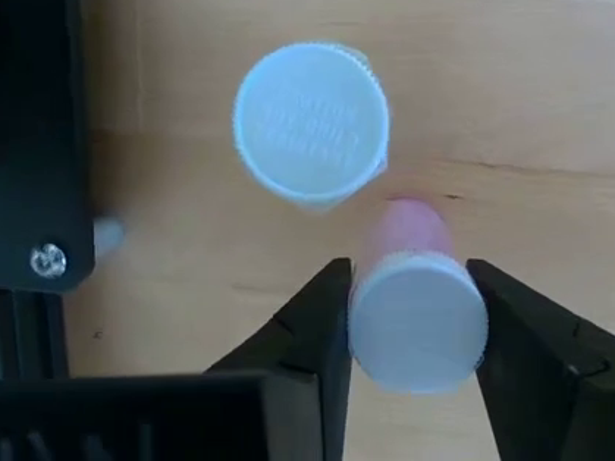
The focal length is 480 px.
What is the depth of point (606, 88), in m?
0.135
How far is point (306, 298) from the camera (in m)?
0.082
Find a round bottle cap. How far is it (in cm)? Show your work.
Location: (310, 106)
Edge pixels: (276, 52), (348, 195)
Size in pixels = √((348 - 276)² + (195 - 52)²) = 160 px
True size ≈ 2.6 cm
Distance = focal length · true size / size in pixels = 480 · 2.6 / 160 = 7.8 cm
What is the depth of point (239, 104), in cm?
7.9
